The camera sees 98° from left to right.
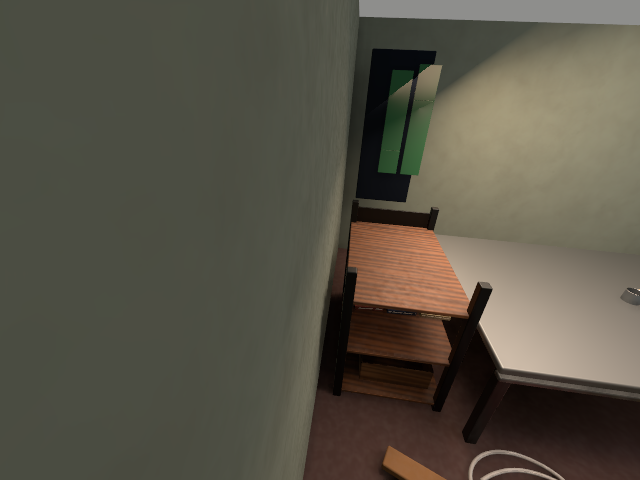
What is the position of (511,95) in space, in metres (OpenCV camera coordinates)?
(1.962, -1.480, 2.849)

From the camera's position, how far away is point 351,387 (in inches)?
78.44

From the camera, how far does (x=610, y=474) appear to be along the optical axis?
1.66 m

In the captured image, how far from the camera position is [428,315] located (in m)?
2.07

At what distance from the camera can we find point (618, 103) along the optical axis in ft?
9.07

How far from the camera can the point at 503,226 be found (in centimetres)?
348.4

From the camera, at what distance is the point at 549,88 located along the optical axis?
2.78 m

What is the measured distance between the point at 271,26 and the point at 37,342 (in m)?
0.33

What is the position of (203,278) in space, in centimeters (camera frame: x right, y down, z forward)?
(-8.5, 2.8, 20.3)

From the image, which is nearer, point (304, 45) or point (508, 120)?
point (304, 45)

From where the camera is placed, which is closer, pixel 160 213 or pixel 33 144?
pixel 33 144

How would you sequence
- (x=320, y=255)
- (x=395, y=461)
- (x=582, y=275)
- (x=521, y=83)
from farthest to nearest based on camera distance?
(x=521, y=83) > (x=582, y=275) > (x=395, y=461) > (x=320, y=255)

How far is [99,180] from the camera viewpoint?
111 mm

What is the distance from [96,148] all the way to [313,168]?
2.006 ft

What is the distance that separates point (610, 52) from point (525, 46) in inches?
29.82

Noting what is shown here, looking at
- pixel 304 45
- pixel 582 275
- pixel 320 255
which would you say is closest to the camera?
pixel 304 45

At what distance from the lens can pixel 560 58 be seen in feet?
8.74

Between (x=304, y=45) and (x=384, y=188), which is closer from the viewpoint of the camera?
(x=304, y=45)

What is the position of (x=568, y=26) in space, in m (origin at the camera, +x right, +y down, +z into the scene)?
(2.280, -1.959, 2.552)

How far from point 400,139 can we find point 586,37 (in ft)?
6.36

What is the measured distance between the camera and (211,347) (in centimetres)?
22.8

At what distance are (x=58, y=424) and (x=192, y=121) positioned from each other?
0.16m
